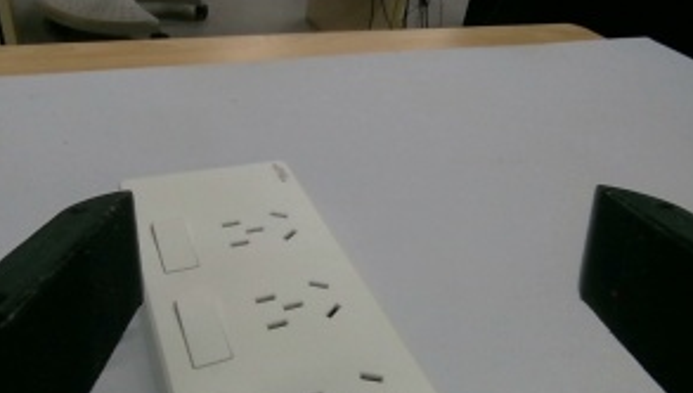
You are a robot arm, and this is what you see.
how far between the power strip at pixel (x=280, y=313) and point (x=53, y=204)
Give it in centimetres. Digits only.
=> 13.8
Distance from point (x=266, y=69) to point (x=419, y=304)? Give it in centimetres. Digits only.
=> 24.4
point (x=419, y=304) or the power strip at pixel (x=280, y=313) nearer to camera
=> power strip at pixel (x=280, y=313)
